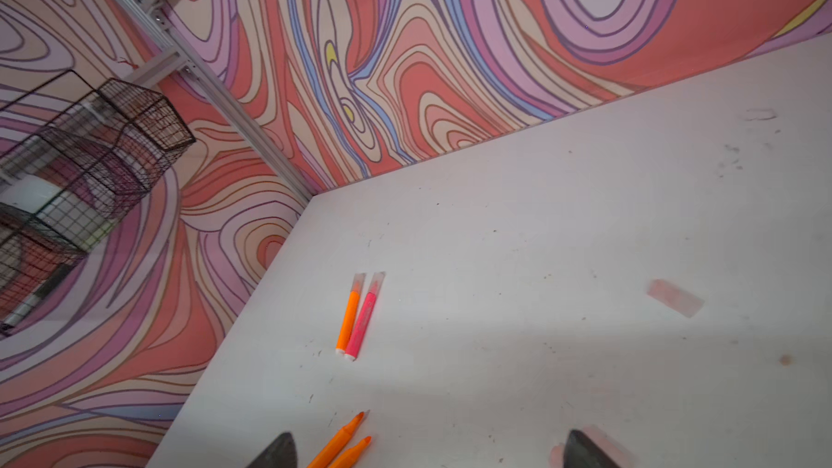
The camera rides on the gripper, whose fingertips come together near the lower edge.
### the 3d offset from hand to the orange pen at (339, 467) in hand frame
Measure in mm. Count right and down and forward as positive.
-97, 238, 148

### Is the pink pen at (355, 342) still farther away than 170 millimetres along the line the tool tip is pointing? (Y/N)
Y

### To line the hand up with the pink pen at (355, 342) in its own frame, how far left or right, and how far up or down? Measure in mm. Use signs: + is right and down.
-105, 191

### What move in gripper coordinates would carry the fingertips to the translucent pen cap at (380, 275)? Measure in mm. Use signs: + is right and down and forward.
-83, 144, 390

